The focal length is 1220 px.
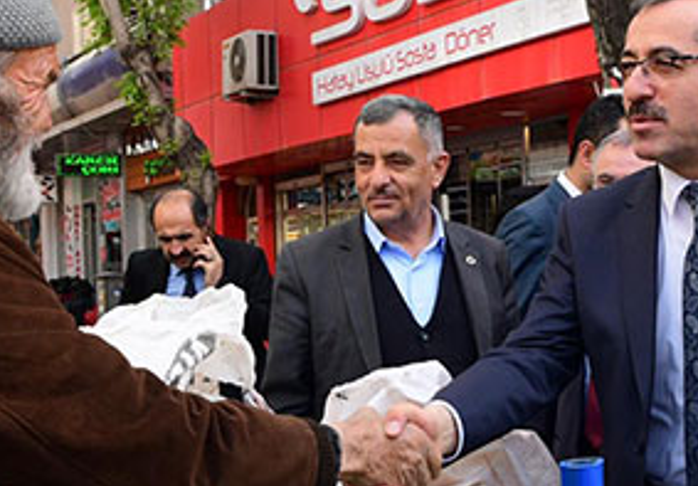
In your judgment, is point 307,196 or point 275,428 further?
point 307,196

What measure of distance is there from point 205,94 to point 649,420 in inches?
747

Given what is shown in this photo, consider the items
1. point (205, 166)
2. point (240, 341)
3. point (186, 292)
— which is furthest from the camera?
point (205, 166)

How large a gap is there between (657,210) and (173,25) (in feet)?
49.8

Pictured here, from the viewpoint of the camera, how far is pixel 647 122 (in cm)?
284

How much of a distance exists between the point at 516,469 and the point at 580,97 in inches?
439

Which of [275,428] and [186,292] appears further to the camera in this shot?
[186,292]

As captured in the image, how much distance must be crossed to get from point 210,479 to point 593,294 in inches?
50.1

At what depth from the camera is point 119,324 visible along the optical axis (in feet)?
12.3

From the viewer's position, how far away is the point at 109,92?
25.4m

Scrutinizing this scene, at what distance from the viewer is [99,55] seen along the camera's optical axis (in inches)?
980

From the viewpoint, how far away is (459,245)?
13.3 ft

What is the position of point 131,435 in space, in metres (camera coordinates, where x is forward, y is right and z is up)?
(1.77, -0.31, -0.28)

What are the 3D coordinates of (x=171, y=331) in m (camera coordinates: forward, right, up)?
(3.51, -0.50, -0.25)

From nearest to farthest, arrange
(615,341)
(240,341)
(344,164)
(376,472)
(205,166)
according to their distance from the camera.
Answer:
(376,472)
(615,341)
(240,341)
(205,166)
(344,164)

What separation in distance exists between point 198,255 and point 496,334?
3.48 m

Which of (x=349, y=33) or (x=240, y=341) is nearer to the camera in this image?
(x=240, y=341)

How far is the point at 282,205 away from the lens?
21494mm

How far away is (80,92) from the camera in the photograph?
1040 inches

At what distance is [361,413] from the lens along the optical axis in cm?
243

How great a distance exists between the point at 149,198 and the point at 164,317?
953 inches

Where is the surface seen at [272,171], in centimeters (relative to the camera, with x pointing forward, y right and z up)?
(2138, -130, 122)

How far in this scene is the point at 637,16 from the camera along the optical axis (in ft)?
9.89
